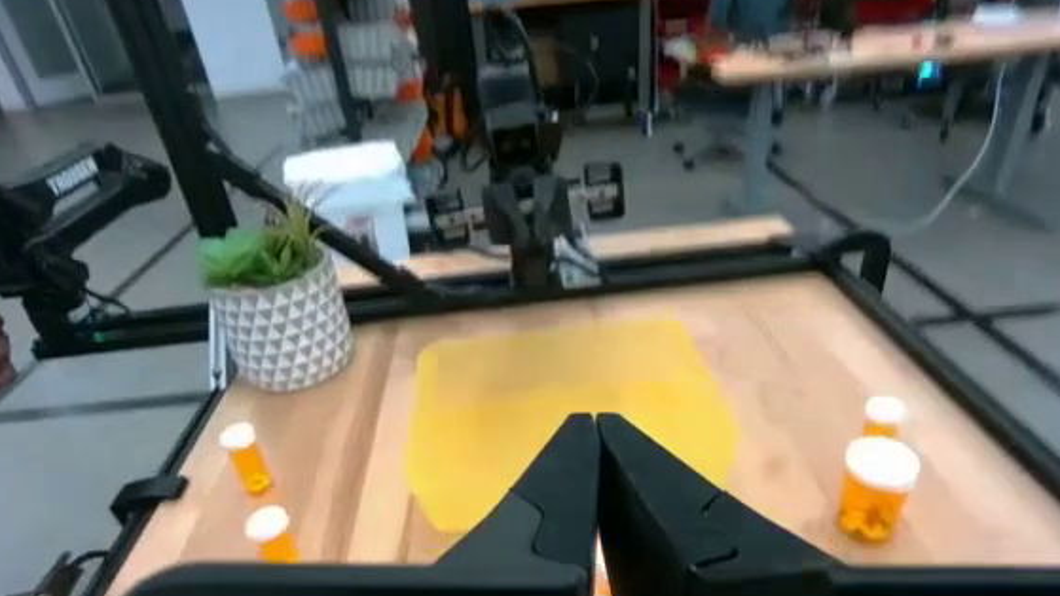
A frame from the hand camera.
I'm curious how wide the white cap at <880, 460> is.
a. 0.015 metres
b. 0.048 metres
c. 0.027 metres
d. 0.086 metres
b.
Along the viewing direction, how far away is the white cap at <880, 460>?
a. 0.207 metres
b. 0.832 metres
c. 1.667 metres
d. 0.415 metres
d.
